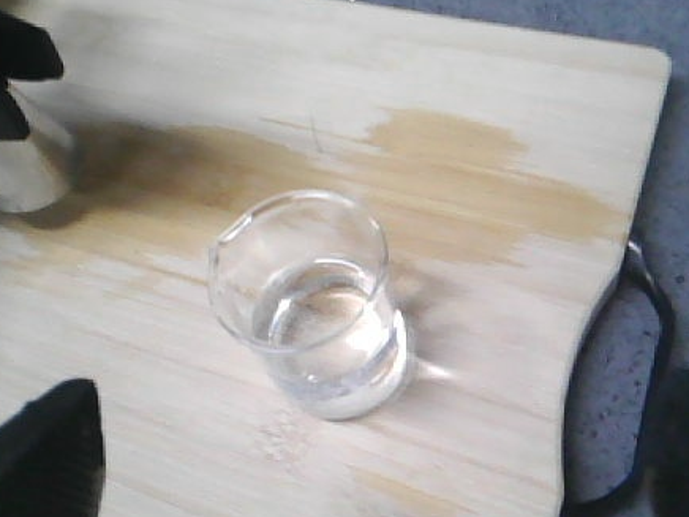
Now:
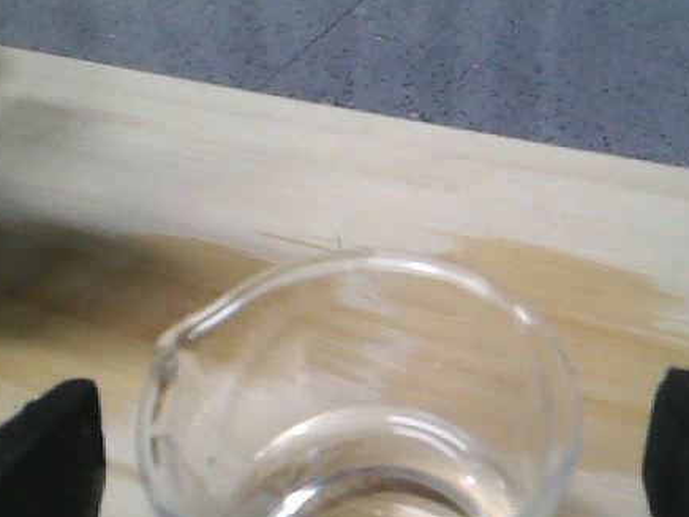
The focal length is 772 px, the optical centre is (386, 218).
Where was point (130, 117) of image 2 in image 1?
[155, 20]
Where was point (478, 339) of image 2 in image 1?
[397, 186]
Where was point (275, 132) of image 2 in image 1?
[261, 25]
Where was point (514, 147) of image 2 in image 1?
[434, 24]
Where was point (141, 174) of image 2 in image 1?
[173, 74]
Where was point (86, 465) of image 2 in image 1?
on the gripper
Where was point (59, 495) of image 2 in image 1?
on the gripper
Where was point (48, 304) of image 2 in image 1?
[137, 183]
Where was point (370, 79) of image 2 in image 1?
out of view
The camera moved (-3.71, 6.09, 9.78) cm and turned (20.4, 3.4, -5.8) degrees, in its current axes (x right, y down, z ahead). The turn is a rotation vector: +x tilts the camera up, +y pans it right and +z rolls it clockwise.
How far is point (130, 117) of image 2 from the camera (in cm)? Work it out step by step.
Same point in image 1: (155, 20)
Lens distortion: small
Corrected for the turn = (155, 20) rotated by (-20.4, -3.4, 5.8) degrees = (119, 274)
Parallax in y = 274 - 117 = 157 px
Pixels from centre = 274 - 218 = 56 px
Depth = (focal length * move down - pixels from centre * move ahead) / parallax = (772 * 6.09 - 56 * 9.78) / 157 = (4701.48 - 547.68) / 157 = 4153.8 / 157 = 26.5 cm
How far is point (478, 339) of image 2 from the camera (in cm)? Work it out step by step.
Same point in image 1: (397, 186)
Lens distortion: small
Corrected for the turn = (397, 186) rotated by (-20.4, -3.4, 5.8) degrees = (339, 468)
Parallax in x = 339 - 478 = -139 px
Pixels from centre = 339 - 386 = -47 px
Depth = (focal length * move right - pixels from centre * move ahead) / parallax = (772 * (-3.71) - (-47) * 9.78) / (-139) = (-2864.12 - (-459.66)) / (-139) = -2404.46 / (-139) = 17.3 cm
